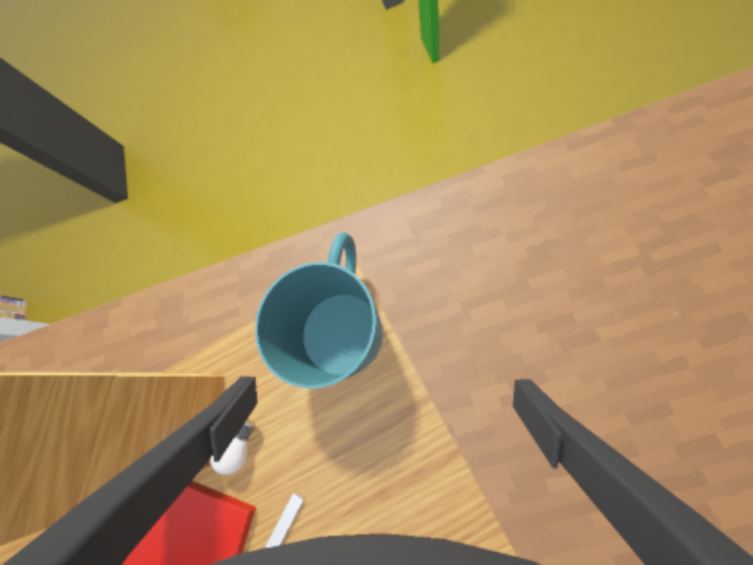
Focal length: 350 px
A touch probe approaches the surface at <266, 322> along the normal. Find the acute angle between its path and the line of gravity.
85 degrees

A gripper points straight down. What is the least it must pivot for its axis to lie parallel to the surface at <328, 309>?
89 degrees

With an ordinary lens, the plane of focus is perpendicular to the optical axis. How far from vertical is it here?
72 degrees

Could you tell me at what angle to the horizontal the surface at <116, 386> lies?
90 degrees

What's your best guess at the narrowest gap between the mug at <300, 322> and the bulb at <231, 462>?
6.5 centimetres

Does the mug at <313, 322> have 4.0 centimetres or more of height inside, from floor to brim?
yep

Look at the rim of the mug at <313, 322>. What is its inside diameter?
8.2 centimetres

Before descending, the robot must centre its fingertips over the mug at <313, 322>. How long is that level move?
7.5 centimetres

